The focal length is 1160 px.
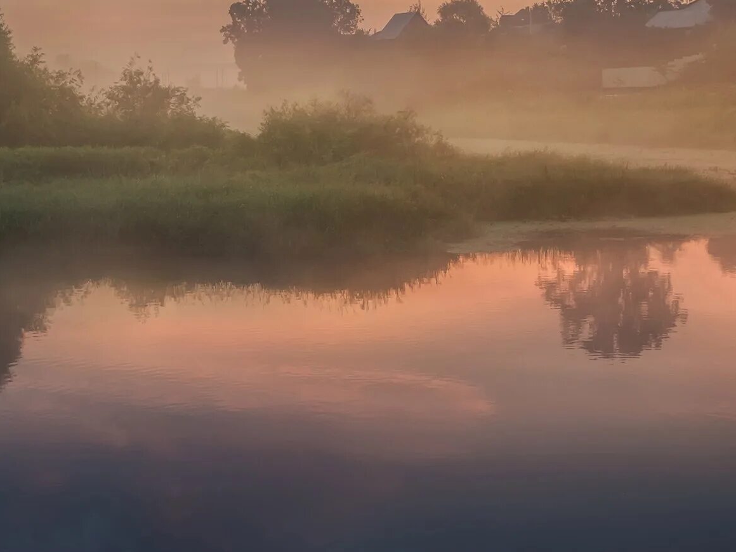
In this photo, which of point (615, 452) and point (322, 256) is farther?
point (322, 256)

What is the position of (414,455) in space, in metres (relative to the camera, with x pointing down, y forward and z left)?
(1.48, 9.81, -0.38)

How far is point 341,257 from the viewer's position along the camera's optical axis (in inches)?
760

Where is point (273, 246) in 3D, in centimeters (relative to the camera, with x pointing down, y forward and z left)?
(-50, 1949, 158)

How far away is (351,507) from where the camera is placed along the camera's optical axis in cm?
870

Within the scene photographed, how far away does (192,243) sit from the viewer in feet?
64.6

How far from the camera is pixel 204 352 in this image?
13.2m

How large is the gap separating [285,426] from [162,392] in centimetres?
173

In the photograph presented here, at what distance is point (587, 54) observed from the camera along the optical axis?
6673 cm

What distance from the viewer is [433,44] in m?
68.9

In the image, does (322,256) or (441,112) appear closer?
(322,256)

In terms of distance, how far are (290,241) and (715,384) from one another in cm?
916

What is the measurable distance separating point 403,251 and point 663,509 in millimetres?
11623

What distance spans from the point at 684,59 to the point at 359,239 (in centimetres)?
4805

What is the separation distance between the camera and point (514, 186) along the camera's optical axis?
2447 centimetres

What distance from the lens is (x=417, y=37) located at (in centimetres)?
6907

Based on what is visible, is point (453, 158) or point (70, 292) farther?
point (453, 158)

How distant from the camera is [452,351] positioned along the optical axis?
1326 cm

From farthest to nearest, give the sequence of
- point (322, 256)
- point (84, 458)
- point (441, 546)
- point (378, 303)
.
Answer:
point (322, 256) → point (378, 303) → point (84, 458) → point (441, 546)

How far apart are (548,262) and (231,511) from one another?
11360 millimetres

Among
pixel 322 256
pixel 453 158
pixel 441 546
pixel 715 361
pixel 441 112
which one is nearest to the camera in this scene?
pixel 441 546

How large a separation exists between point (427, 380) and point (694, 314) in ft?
15.8

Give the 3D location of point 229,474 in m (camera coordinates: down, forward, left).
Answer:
(1.56, 9.35, 1.10)
